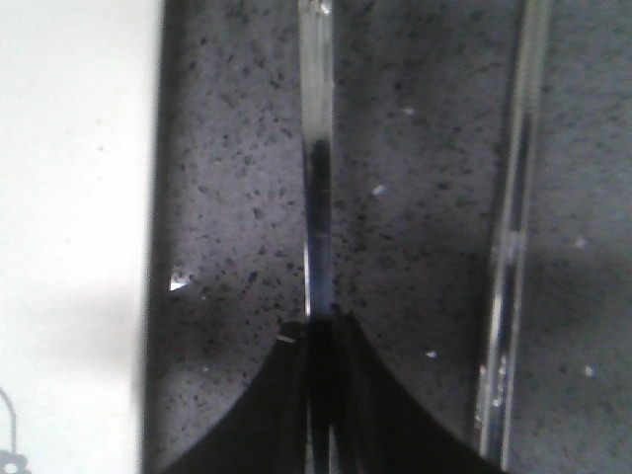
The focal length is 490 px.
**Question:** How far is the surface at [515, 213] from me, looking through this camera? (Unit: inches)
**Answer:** 5.8in.

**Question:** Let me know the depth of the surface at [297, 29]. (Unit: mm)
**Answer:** 138mm.

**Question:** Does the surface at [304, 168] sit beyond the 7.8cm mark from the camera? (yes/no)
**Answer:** Yes.

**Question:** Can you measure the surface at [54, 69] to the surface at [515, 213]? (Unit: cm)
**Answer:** 13.8cm.

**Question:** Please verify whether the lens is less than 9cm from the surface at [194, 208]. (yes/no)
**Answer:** No.

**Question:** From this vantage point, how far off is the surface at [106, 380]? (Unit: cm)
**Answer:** 14.3cm.

